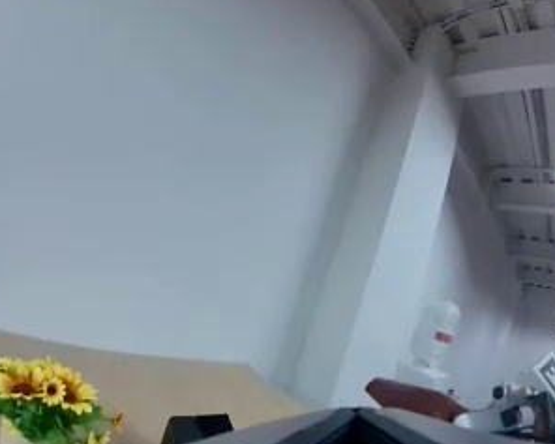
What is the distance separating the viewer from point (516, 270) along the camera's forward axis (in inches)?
146.15

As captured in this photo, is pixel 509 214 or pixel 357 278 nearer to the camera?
pixel 357 278

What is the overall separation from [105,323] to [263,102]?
92.9cm

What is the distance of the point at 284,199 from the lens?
3.823 feet

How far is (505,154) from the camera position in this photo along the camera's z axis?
7.199ft

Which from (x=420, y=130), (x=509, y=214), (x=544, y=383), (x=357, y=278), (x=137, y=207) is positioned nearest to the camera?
(x=544, y=383)

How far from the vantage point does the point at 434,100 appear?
1.40m

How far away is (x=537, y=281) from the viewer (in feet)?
11.30

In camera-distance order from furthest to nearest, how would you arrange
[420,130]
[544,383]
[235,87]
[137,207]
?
1. [420,130]
2. [235,87]
3. [137,207]
4. [544,383]

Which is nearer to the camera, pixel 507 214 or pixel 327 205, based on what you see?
pixel 327 205

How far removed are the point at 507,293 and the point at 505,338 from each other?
936 millimetres

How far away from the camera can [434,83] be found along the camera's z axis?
4.610ft

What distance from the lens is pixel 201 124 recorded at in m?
0.97

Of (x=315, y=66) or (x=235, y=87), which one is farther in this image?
(x=315, y=66)

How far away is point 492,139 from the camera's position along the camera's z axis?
2.13m

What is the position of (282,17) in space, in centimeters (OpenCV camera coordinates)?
(-1.4, -85.2, 110.3)

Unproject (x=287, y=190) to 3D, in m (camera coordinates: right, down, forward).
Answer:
(0.040, -0.130, 1.173)

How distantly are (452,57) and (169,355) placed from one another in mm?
2227

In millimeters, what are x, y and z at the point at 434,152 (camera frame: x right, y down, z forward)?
(838, -413, 1413)

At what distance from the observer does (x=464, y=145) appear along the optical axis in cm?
201.4

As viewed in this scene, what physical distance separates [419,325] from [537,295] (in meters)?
4.03

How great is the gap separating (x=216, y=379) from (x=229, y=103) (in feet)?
3.07

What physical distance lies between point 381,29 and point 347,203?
0.98m
